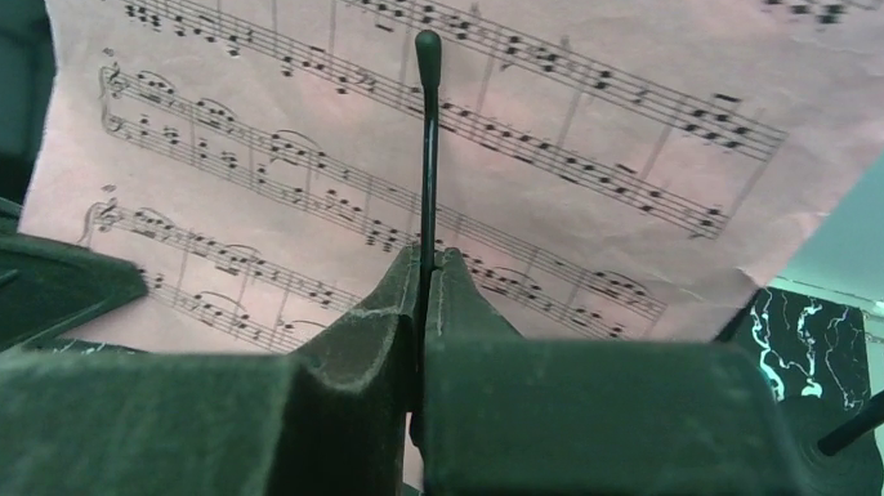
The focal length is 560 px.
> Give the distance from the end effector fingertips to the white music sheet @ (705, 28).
8.5 cm
